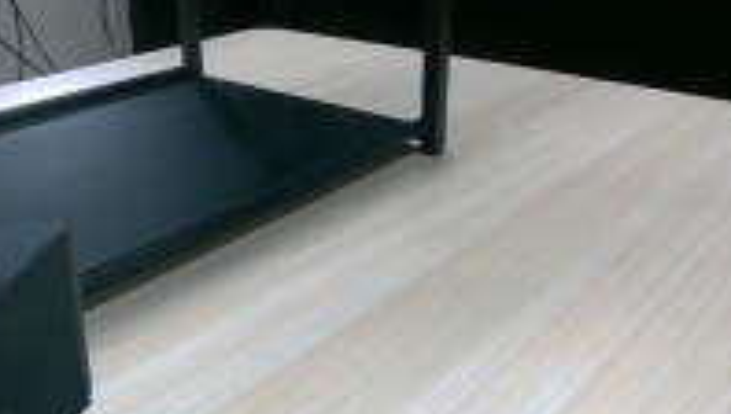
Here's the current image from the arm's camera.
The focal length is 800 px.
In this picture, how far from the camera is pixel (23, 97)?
57.3cm.
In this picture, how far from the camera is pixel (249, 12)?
160.8cm.
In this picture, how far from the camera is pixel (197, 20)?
54.3cm.
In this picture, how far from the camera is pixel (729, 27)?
104.8cm.
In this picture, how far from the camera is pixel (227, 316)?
29.9cm.
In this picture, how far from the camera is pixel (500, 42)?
127.8cm.
